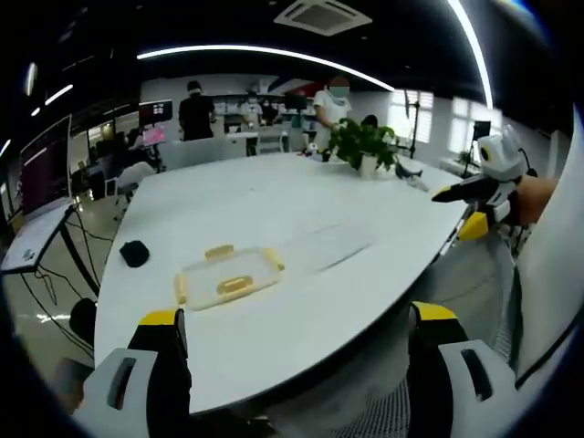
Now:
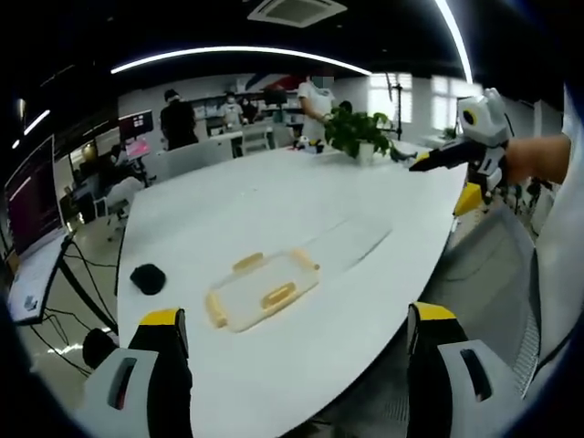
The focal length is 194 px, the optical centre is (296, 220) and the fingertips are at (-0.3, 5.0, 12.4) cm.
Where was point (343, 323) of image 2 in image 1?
[292, 323]
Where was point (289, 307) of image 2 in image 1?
[245, 298]
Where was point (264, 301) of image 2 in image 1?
[220, 287]
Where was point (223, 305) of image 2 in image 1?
[187, 285]
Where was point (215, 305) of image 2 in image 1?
[181, 284]
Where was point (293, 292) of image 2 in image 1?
[250, 285]
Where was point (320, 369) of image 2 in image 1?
[256, 359]
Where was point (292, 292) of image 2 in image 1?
[249, 284]
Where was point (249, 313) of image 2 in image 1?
[208, 296]
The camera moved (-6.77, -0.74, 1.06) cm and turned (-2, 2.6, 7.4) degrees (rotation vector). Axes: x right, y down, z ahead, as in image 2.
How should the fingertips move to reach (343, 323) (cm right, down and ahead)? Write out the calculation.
In image 1: (292, 323)
Lens distortion: too large to triangulate
Depth by eye ≈ 24.9 cm
Right of the camera ≈ 6.8 cm
Down from the camera ≈ 15.1 cm
From the fingertips = (right, down, depth) - fingertips = (6.8, 15.1, 24.9) - (-0.3, 5.0, 12.4) = (7.1, 10.1, 12.5) cm
Would the fingertips close on that exact spot? no
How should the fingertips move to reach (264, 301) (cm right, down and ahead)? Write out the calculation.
In image 1: (220, 287)
Lens distortion: too large to triangulate
Depth by eye ≈ 25.9 cm
Right of the camera ≈ -4.7 cm
Down from the camera ≈ 11.7 cm
From the fingertips = (right, down, depth) - fingertips = (-4.7, 11.7, 25.9) - (-0.3, 5.0, 12.4) = (-4.4, 6.7, 13.5) cm
Would the fingertips close on that exact spot? no
